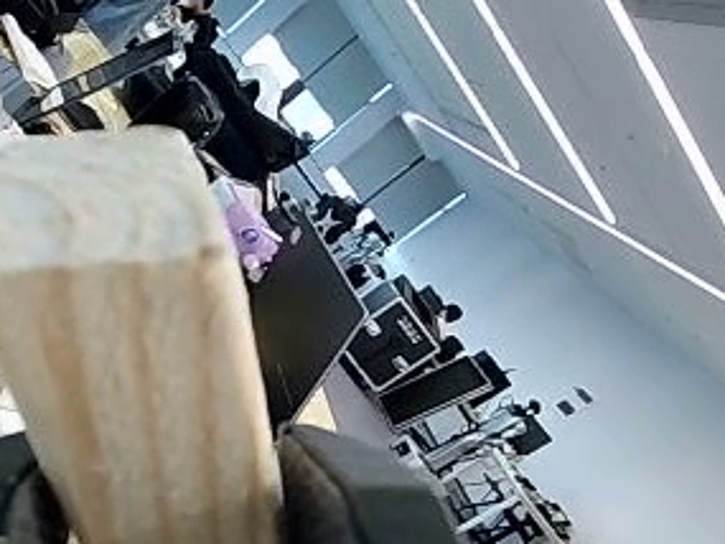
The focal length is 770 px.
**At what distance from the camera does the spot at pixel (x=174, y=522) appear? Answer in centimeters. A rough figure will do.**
around 8cm

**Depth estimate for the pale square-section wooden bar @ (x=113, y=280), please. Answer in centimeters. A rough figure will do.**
around 7cm

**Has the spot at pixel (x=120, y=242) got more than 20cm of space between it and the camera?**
no

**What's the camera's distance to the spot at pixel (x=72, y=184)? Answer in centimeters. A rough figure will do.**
around 7cm

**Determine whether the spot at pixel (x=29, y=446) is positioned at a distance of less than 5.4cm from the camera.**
no

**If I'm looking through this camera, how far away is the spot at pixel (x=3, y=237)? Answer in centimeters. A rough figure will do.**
around 7cm

